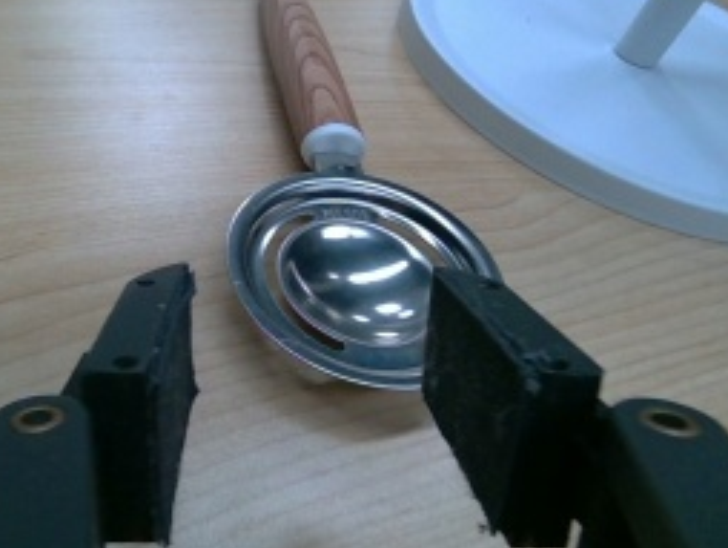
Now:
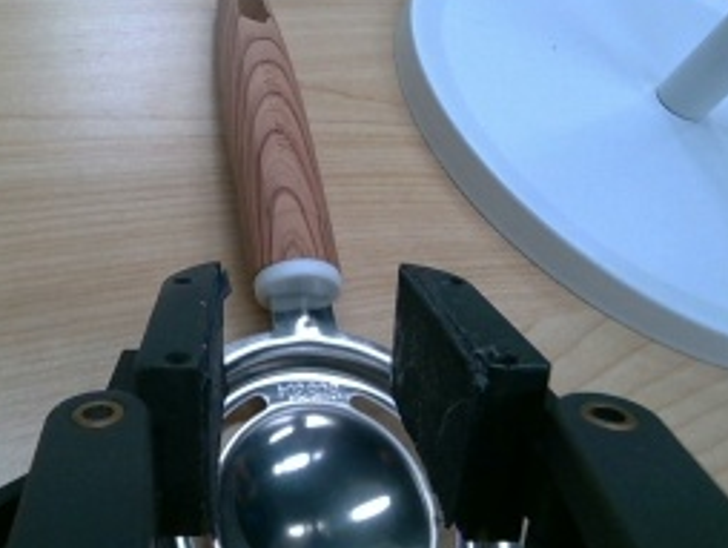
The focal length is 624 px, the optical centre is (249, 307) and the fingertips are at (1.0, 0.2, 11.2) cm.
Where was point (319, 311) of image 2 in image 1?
[352, 167]
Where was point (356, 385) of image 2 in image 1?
[385, 210]
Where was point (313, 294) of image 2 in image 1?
[347, 154]
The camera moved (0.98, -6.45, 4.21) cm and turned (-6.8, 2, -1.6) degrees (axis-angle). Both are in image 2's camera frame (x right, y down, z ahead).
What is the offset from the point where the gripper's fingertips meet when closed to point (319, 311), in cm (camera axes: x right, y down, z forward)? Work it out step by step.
Match in image 1: (352, 167)
Lens distortion: small
With the camera's turn undone = (352, 167) rotated by (6.8, -2, 1.6) degrees = (338, 90)
Parallax in y = 90 - 311 = -221 px
Pixels from centre = 90 - 307 = -217 px
Depth = (focal length * move down - pixels from centre * move ahead) / parallax = (624 * (-6.45) - (-217) * 4.21) / (-221) = (-4024.8 - (-913.57)) / (-221) = -3111.23 / (-221) = 14.1 cm
Right of the camera = (x - centre x) * depth / focal length = (319 - 249) * 14.1 / 624 = 1.6 cm
Down from the camera = (y - centre y) * depth / focal length = (311 - 307) * 14.1 / 624 = 0.1 cm
Offset = (right, down, depth) - fingertips = (1.6, 0.1, 14.1) - (1.0, 0.2, 11.2) = (0.6, -0.1, 2.9) cm
Would the fingertips close on that exact spot? no
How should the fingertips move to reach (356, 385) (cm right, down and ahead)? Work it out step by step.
Match in image 1: (385, 210)
Lens distortion: small
With the camera's turn undone = (385, 210) rotated by (6.8, -2, 1.6) degrees = (369, 137)
Parallax in y = 137 - 385 = -248 px
Pixels from centre = 137 - 307 = -170 px
Depth = (focal length * move down - pixels from centre * move ahead) / parallax = (624 * (-6.45) - (-170) * 4.21) / (-248) = (-4024.8 - (-715.7)) / (-248) = -3309.1 / (-248) = 13.3 cm
Right of the camera = (x - centre x) * depth / focal length = (356 - 249) * 13.3 / 624 = 2.3 cm
Down from the camera = (y - centre y) * depth / focal length = (385 - 307) * 13.3 / 624 = 1.7 cm
Offset = (right, down, depth) - fingertips = (2.3, 1.7, 13.3) - (1.0, 0.2, 11.2) = (1.3, 1.5, 2.1) cm
Would the fingertips close on that exact spot? no
